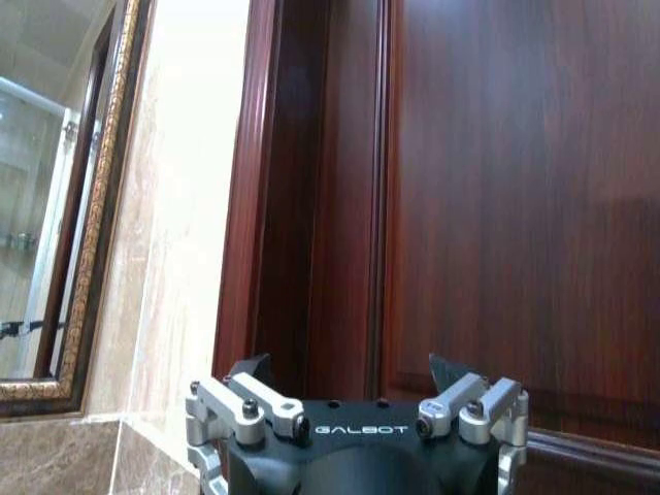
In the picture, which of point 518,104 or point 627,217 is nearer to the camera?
point 627,217

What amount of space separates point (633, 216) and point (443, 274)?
0.170 m

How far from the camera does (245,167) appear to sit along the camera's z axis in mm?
497

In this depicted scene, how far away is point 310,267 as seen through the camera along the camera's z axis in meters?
0.541

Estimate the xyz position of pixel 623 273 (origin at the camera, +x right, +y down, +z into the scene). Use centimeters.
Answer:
(24.0, 1.4, 27.9)

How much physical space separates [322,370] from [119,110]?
0.621m

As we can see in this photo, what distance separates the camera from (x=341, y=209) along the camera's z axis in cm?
51.7

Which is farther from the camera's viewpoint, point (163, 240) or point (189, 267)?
point (163, 240)

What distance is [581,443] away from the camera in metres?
0.280

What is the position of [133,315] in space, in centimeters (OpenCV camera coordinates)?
(-45.7, 10.7, 76.0)

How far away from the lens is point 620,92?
0.989ft

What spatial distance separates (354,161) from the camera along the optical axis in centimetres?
51.8

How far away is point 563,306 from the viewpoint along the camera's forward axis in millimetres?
304

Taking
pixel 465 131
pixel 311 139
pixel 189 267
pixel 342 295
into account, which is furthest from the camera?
pixel 189 267

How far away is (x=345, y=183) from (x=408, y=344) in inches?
8.41

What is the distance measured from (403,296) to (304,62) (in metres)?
0.345

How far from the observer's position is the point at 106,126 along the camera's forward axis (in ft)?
2.327

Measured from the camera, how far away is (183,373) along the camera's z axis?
63.7 cm

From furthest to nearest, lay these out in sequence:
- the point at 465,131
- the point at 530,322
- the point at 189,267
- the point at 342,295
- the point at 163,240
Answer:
the point at 163,240
the point at 189,267
the point at 342,295
the point at 465,131
the point at 530,322

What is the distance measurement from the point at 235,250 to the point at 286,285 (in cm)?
8.3

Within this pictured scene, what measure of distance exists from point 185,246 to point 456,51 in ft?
1.976

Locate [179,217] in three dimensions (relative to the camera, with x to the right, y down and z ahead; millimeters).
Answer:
(-361, -62, 783)
